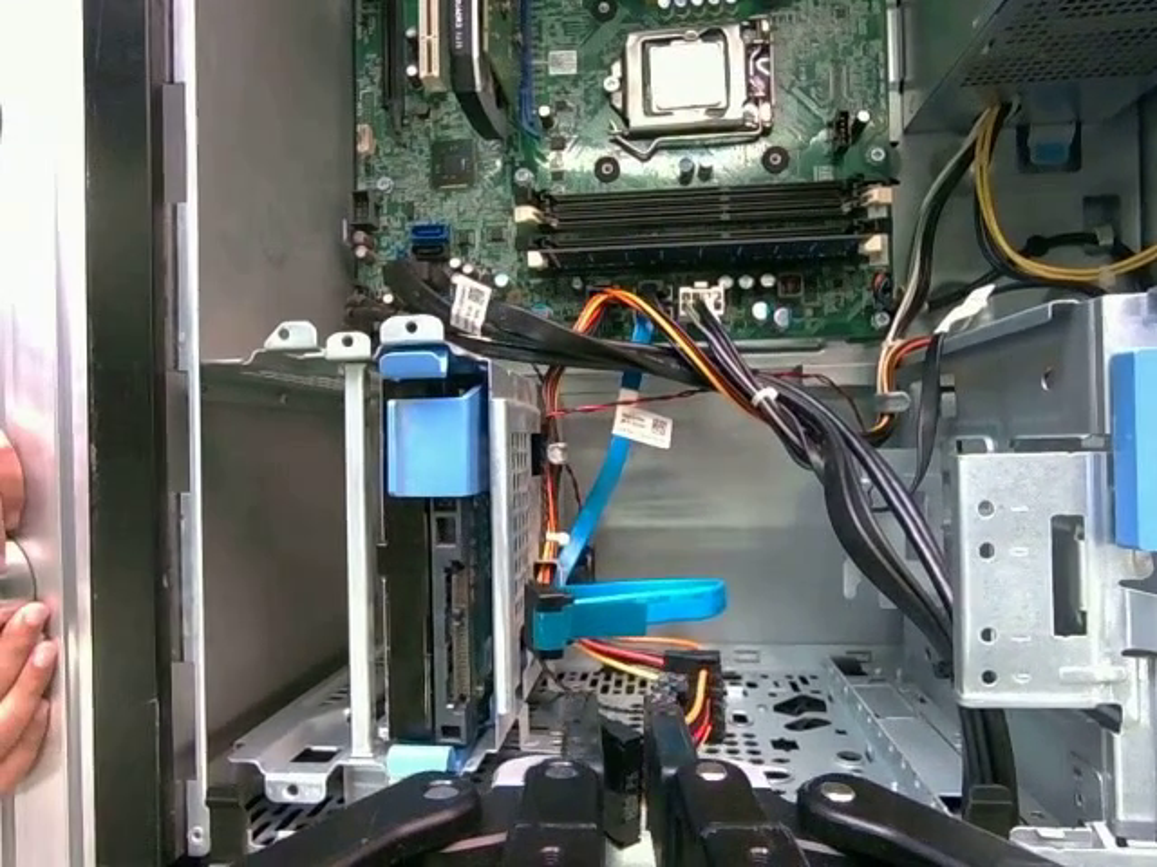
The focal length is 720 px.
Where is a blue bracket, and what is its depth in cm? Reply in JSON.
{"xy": [608, 609], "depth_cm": 22.1}
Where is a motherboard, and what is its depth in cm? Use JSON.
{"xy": [677, 152], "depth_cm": 32.1}
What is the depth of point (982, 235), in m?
0.285
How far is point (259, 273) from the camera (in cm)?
26.1
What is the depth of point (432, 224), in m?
0.326
